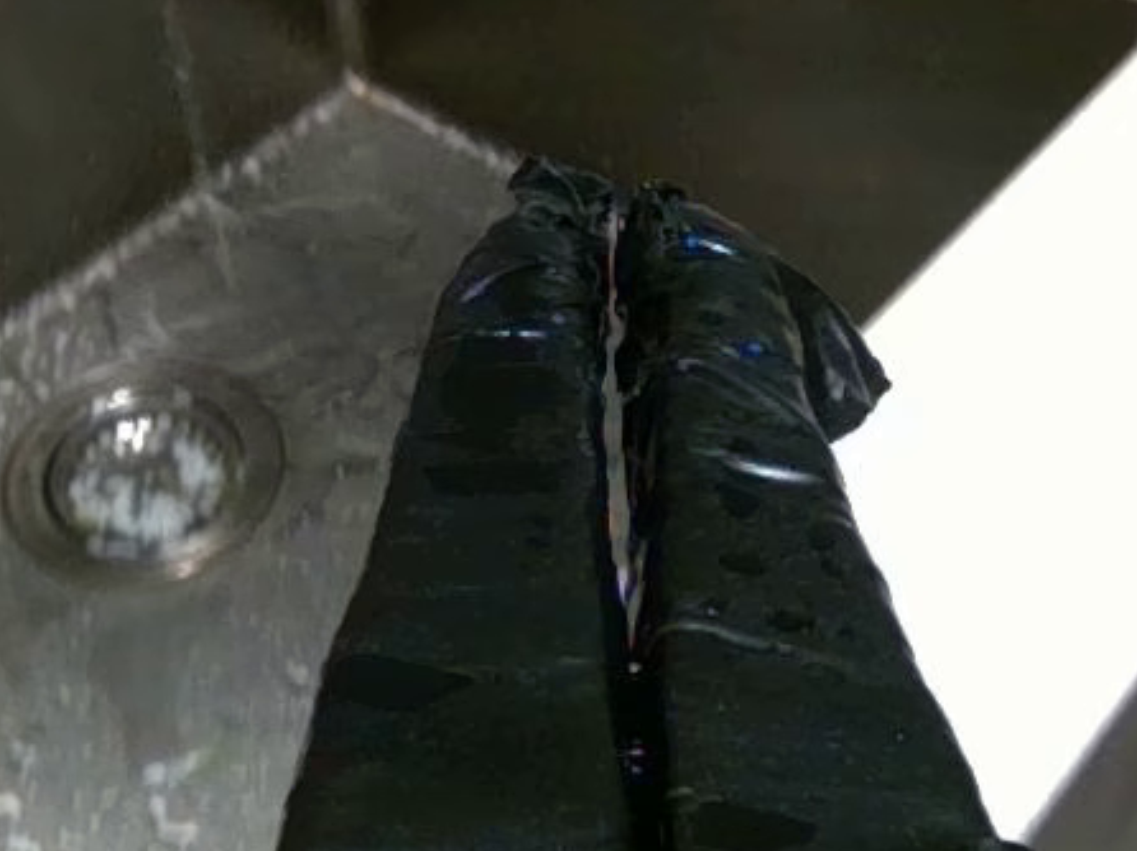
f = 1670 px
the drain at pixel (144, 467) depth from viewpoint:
68 centimeters
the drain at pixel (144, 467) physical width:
12 centimeters
